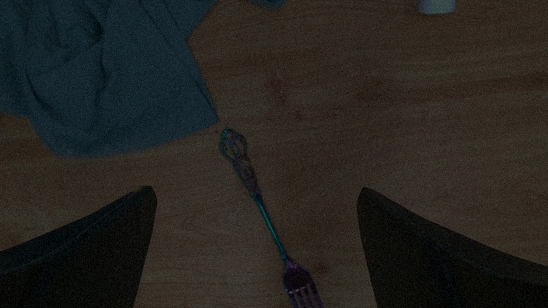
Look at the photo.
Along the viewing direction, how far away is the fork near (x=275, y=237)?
The image puts the fork near (x=275, y=237) at a depth of 0.336 m.
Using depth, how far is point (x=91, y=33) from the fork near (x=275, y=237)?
The actual distance between point (x=91, y=33) and the fork near (x=275, y=237) is close to 0.247 m.
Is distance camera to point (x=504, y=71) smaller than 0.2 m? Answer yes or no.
no
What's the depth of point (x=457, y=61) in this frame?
From the viewpoint of this photo, point (x=457, y=61) is 0.334 m away.
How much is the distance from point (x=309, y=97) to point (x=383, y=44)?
The straight-line distance between point (x=309, y=97) and point (x=383, y=44) is 0.082 m.
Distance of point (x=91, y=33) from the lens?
Point (x=91, y=33) sits 0.316 m from the camera.
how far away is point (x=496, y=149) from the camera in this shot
Relative to the camera, point (x=496, y=149) sits at a depth of 0.334 m.
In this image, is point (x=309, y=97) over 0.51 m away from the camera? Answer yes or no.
no
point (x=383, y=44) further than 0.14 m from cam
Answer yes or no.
yes
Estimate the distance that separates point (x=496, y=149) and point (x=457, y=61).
Going straight from point (x=496, y=149) to point (x=457, y=61) covers 0.085 m.
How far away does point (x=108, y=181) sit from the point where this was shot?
The camera is separated from point (x=108, y=181) by 0.345 m.
